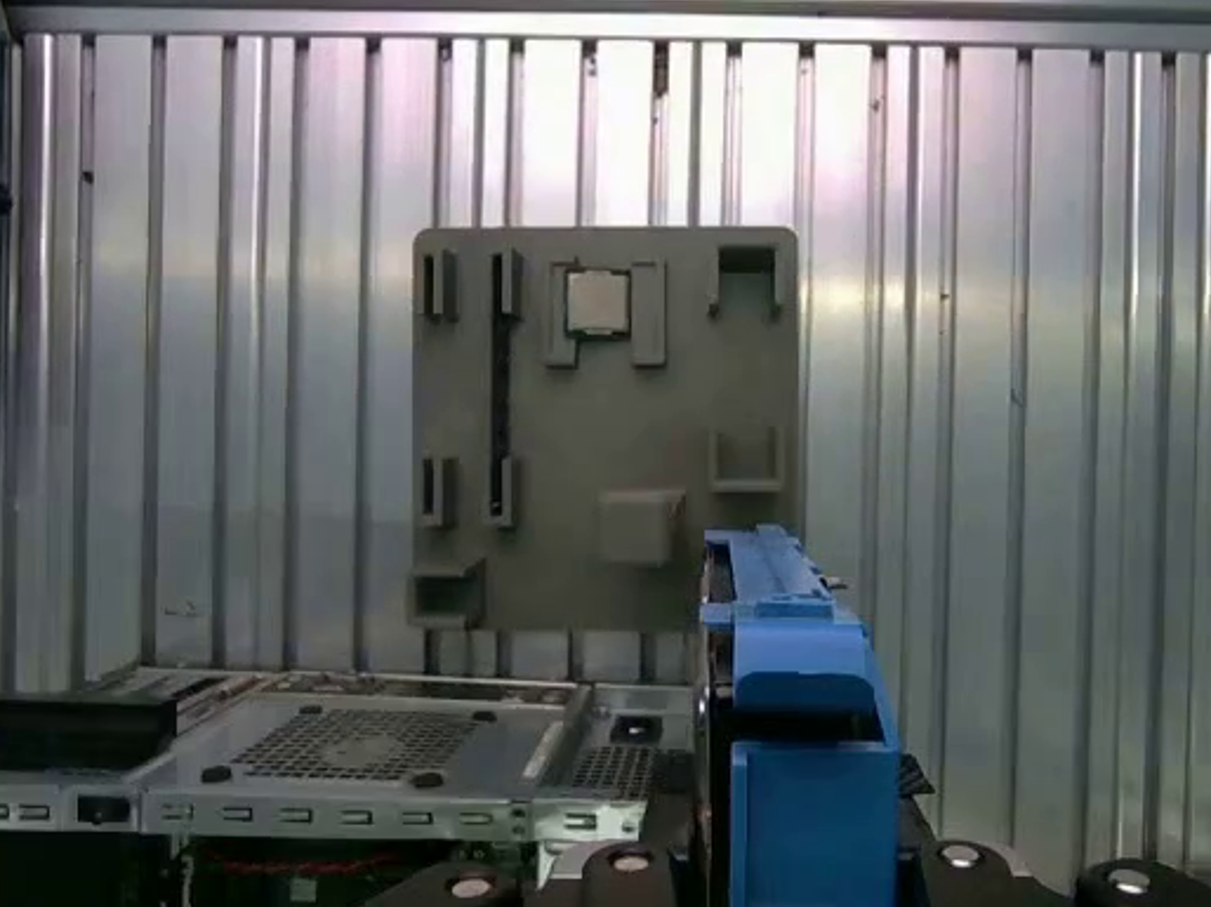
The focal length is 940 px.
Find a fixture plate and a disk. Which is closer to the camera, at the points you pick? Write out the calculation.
Fixture plate: pixel (604, 429), depth ≈ 50.5 cm
Disk: pixel (771, 616), depth ≈ 13.0 cm
Compare the depths: 13.0 < 50.5
Closer: disk
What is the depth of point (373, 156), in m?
0.517
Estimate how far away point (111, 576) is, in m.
0.517
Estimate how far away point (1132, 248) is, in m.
0.515
